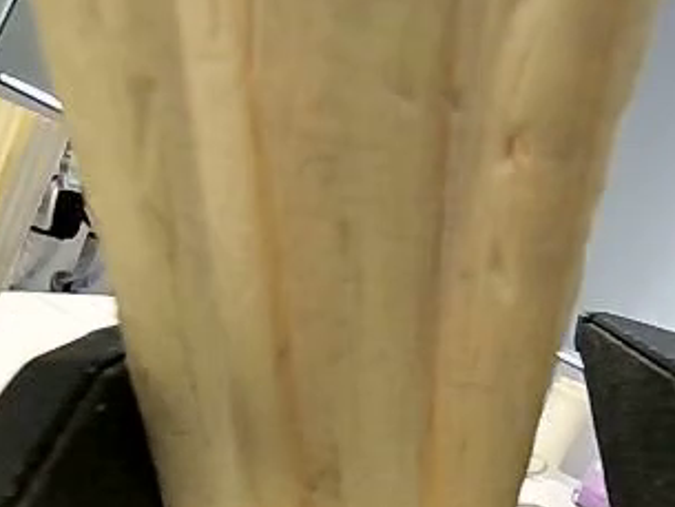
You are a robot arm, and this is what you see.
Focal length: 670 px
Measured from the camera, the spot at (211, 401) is 7 cm away.
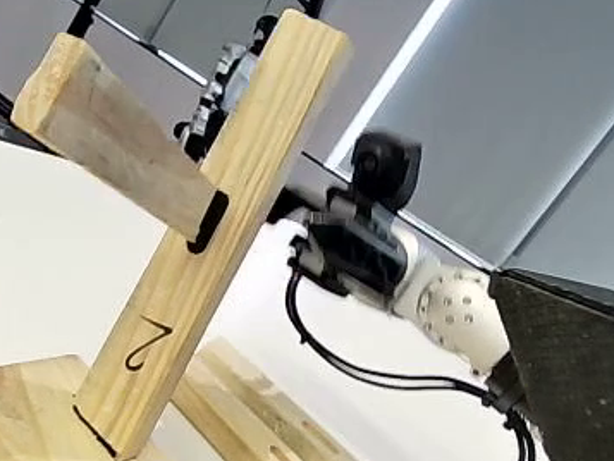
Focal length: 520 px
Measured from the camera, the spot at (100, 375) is 22 cm away.
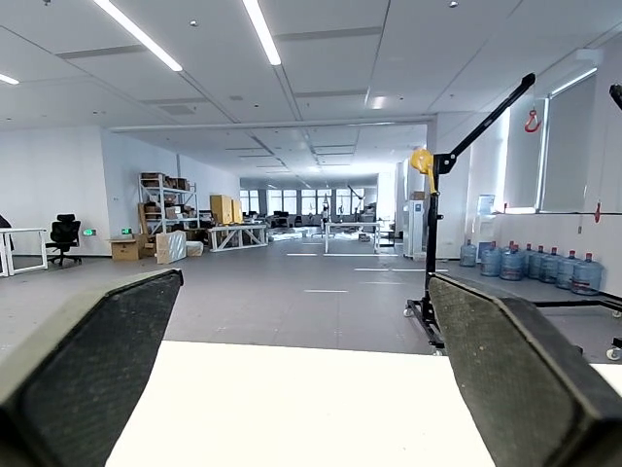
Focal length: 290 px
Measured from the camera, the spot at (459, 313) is 8 cm away.
